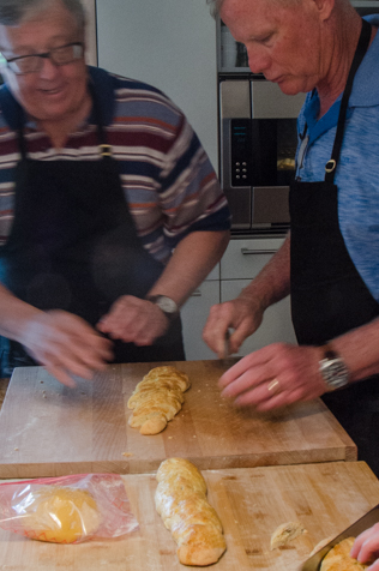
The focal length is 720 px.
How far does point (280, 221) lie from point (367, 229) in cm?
176

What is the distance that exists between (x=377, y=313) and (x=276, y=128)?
1.80 meters

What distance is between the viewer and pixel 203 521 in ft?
3.11

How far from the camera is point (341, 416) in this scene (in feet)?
5.01

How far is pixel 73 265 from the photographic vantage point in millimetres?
1823

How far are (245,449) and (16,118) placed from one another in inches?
39.0

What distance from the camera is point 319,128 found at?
4.73 feet

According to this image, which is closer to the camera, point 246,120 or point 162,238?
point 162,238

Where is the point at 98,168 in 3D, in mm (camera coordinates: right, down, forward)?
(-228, -294, 1803)

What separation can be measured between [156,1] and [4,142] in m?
1.50

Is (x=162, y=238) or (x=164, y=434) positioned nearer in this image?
(x=164, y=434)

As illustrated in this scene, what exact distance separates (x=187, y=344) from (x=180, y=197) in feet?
4.64

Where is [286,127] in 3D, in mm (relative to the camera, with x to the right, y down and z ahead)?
(414, -677, 3083)

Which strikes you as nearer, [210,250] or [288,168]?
[210,250]

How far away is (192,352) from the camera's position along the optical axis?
10.3 feet

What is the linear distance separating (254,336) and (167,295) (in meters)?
1.58

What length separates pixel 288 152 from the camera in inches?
122

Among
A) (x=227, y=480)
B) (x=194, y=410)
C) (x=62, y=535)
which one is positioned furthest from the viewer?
(x=194, y=410)

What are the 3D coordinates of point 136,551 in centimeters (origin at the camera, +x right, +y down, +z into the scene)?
(-7, 35, 94)

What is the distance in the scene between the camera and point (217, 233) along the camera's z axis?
177 cm

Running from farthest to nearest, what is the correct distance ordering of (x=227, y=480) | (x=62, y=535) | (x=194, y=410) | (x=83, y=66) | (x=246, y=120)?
(x=246, y=120) > (x=83, y=66) > (x=194, y=410) > (x=227, y=480) > (x=62, y=535)

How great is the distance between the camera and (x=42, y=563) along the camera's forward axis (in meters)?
0.92

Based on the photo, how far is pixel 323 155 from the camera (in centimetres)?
143
